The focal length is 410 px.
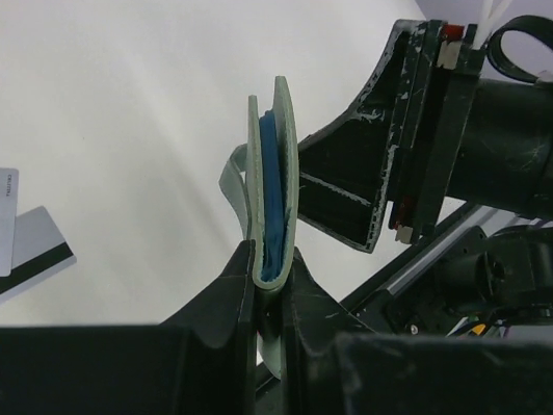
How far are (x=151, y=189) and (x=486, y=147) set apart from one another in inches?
10.97

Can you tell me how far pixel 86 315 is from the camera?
313 mm

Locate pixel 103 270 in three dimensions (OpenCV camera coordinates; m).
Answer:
(-0.141, 0.052, 0.327)

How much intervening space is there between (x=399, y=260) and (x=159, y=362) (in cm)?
46.3

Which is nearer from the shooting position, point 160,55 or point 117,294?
point 117,294

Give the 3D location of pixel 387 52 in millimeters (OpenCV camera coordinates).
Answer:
(44, -61, 160)

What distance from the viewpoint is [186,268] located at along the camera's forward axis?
35.8cm

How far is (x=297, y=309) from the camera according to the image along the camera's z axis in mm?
88

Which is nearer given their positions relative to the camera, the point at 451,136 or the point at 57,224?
the point at 451,136

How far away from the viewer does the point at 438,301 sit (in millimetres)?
455

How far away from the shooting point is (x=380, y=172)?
0.18 meters

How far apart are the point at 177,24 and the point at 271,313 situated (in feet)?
1.30

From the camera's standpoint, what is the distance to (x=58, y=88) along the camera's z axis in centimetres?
35.0

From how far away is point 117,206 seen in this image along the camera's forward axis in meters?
0.35

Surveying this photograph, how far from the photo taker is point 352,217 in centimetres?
19.8

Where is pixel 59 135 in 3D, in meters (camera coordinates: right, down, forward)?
(-0.186, -0.061, 0.340)

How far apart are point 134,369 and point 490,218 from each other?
60.4 centimetres

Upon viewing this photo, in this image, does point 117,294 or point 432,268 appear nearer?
point 117,294

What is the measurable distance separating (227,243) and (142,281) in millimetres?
83

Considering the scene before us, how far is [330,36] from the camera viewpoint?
520 millimetres

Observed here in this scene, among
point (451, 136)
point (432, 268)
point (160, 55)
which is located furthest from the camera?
point (432, 268)

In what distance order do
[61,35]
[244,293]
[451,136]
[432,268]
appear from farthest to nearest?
[432,268] > [61,35] > [451,136] > [244,293]

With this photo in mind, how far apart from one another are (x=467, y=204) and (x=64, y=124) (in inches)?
19.39
